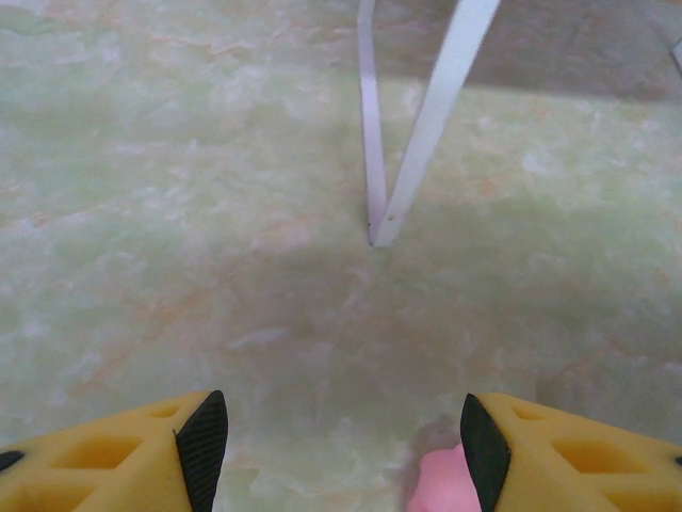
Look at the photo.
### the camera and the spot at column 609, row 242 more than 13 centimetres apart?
Yes.

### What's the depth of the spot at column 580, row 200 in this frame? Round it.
28 centimetres.

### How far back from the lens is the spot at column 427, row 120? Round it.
16 centimetres.

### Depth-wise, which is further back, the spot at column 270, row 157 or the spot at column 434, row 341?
The spot at column 270, row 157.

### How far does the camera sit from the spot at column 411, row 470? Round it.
20 centimetres.

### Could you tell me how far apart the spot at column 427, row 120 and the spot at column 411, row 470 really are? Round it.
16 centimetres.

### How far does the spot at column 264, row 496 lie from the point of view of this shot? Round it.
18 centimetres.

